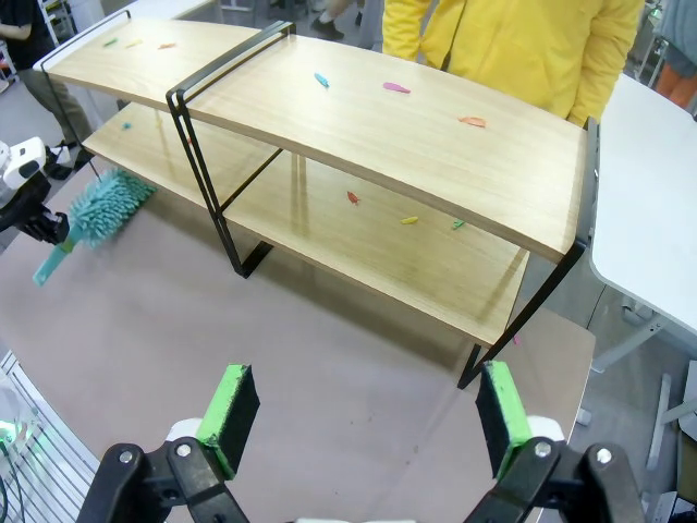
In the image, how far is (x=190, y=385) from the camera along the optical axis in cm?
55.2

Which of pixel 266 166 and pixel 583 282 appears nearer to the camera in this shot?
pixel 266 166

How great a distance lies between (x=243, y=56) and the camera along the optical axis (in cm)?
40.8

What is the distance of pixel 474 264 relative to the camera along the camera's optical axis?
1.591ft

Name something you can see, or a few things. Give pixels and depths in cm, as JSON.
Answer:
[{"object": "white table", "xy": [653, 207], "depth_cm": 78.7}, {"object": "teal fluffy duster", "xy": [104, 207], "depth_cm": 64.2}, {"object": "shelves", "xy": [436, 142], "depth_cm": 33.8}]

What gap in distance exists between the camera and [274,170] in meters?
0.57

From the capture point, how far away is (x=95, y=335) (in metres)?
0.59

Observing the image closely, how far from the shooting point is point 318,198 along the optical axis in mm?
539

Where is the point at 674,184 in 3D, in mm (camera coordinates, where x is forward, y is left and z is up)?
(847, -955, 248)

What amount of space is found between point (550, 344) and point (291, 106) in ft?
1.79

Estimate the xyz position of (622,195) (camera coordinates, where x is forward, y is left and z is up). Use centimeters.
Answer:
(79.7, -67.7, 18.2)

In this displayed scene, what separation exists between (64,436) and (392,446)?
583 millimetres

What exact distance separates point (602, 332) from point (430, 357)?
142.6 cm

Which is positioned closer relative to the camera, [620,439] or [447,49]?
[447,49]

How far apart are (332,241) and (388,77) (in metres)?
0.21

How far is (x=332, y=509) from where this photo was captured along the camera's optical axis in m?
0.46

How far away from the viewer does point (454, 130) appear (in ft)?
1.15

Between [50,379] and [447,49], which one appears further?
[447,49]
